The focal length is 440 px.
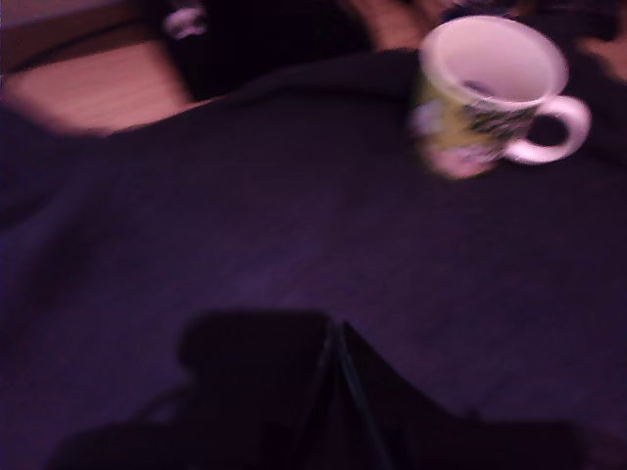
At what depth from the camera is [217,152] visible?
0.310m

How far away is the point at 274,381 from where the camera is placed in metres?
0.092

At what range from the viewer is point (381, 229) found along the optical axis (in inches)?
11.57

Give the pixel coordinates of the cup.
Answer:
(485,93)

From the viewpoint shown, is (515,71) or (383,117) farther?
(383,117)

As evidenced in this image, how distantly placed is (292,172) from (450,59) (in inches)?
5.10

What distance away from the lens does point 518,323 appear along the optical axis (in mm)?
266

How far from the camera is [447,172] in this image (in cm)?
31.6

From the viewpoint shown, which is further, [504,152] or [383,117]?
[383,117]

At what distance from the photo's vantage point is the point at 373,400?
8.3 centimetres

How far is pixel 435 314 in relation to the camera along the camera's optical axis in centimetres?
26.5

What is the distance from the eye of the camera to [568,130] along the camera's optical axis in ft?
0.976

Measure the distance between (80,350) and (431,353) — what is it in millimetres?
194

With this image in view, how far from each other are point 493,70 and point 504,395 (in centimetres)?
21.5

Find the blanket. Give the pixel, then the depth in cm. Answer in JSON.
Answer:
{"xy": [246, 216], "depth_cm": 29.1}

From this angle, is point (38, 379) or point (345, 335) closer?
point (345, 335)

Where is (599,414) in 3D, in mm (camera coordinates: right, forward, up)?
(155, 242, -96)

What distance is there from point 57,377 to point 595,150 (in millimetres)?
381

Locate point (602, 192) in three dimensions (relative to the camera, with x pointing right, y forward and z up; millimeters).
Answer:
(202, 315, 33)
